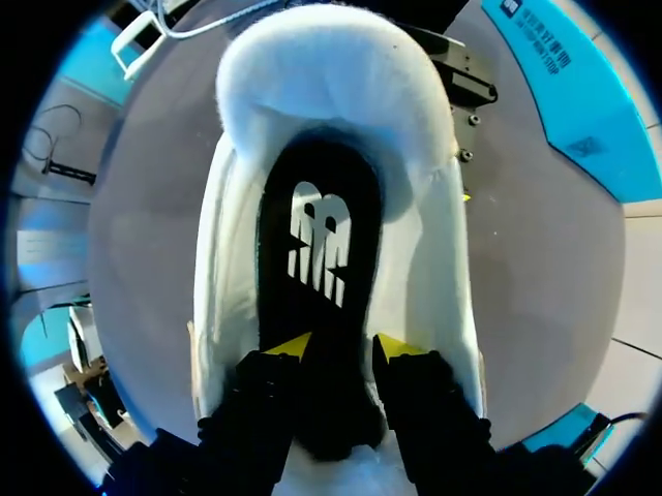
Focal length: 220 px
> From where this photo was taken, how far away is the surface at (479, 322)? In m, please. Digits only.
0.147
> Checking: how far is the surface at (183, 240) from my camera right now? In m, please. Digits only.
0.151
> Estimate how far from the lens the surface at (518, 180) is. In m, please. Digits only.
0.142
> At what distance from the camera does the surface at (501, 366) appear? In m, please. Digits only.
0.148
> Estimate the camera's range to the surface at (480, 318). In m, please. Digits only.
0.147
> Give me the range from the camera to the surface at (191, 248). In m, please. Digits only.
0.152
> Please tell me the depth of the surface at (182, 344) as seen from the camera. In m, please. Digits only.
0.155
